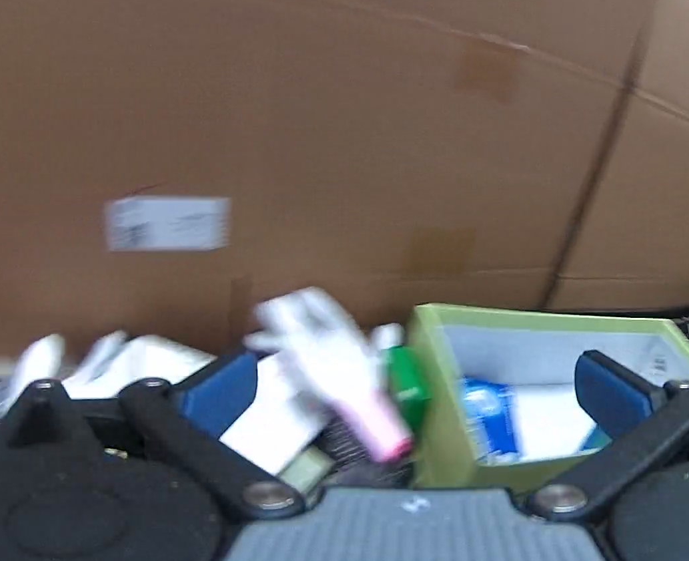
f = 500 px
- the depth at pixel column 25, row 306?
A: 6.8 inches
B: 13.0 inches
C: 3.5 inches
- B: 13.0 inches
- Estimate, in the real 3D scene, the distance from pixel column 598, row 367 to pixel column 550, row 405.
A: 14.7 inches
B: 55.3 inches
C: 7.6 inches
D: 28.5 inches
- A: 14.7 inches
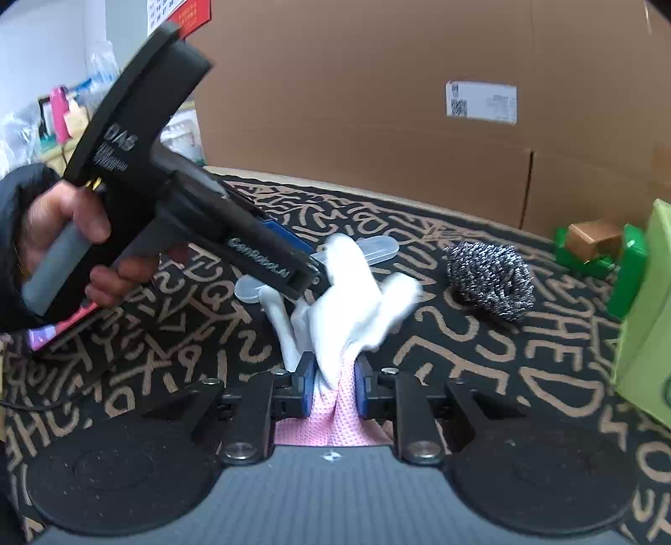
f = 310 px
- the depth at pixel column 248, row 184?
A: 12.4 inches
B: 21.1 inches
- B: 21.1 inches
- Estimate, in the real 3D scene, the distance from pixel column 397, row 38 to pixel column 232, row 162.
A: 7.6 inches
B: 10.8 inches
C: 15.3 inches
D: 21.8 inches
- C: 15.3 inches
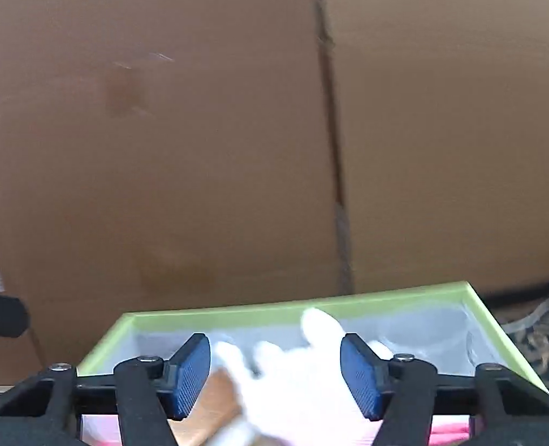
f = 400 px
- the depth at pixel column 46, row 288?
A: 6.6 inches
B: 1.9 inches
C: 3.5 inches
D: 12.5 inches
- D: 12.5 inches
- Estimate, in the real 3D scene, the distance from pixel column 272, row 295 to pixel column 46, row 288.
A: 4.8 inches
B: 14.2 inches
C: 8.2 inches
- C: 8.2 inches
